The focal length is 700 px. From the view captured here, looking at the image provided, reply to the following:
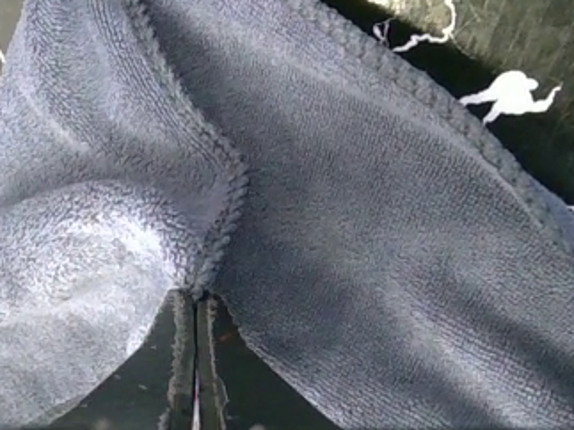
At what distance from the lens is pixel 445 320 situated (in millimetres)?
173

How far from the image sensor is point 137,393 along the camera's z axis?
0.09 m

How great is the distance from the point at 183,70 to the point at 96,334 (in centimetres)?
8.9

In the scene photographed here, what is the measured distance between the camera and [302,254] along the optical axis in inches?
7.29

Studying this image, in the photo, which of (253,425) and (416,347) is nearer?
(253,425)

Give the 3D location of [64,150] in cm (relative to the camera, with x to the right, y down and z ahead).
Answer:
(-6.4, -1.9, 19.6)

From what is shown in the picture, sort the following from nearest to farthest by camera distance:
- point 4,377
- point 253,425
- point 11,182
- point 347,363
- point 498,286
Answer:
point 253,425, point 498,286, point 347,363, point 11,182, point 4,377

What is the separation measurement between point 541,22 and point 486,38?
0.036 feet

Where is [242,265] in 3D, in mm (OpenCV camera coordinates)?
(-12, 14, 189)

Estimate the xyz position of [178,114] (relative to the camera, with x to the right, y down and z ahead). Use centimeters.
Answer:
(-2.8, -2.6, 17.9)

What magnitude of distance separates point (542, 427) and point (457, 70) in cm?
8.2

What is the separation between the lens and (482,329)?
0.553 feet

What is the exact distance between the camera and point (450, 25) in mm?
153

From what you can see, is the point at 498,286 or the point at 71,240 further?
the point at 71,240

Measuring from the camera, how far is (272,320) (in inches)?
7.46

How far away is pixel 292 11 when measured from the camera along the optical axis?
0.16 metres

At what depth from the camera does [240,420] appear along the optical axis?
0.263ft

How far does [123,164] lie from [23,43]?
0.152ft

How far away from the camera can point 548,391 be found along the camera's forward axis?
162mm

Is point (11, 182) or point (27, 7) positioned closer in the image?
point (27, 7)

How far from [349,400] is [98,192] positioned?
86 mm

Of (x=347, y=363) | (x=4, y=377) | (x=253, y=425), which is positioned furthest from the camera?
(x=4, y=377)
